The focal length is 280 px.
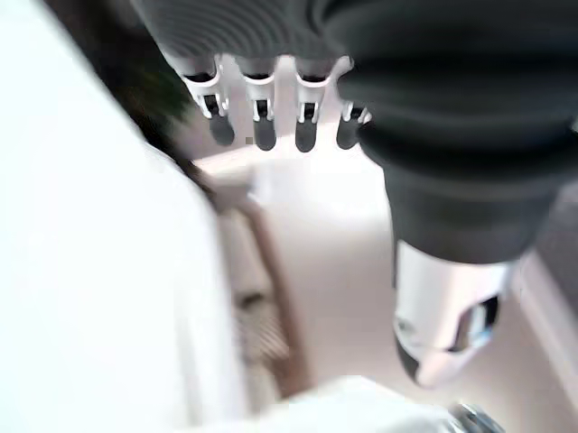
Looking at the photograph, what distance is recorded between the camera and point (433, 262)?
3.02 inches

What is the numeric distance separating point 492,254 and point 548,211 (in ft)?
0.05

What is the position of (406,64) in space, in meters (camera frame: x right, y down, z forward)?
(0.021, -0.032, 0.054)

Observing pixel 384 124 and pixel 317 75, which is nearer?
pixel 384 124

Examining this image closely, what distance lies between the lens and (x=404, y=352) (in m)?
0.11

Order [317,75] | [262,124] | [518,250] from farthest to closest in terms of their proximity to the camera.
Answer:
[262,124] > [317,75] > [518,250]

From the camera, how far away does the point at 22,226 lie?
44.7cm

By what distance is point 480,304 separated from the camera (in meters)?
0.10

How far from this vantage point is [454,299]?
0.276 ft

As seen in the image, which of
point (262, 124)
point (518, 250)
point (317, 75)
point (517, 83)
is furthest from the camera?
point (262, 124)

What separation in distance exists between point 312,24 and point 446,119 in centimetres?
3.8

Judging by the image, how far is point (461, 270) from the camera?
0.07m

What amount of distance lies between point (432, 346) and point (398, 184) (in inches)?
2.70

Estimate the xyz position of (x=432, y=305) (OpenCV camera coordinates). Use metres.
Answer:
(0.044, 0.024, 0.091)

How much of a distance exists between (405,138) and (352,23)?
2.5cm

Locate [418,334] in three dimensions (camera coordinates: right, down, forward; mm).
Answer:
(45, 38, 103)

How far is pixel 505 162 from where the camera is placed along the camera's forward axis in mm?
56

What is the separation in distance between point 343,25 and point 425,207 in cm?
4.3

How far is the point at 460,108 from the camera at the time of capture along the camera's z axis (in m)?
0.05

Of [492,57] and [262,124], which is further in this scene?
[262,124]

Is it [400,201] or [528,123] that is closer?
[528,123]

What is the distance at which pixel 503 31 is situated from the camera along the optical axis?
0.150ft

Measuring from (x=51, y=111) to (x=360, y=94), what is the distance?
78.3 centimetres
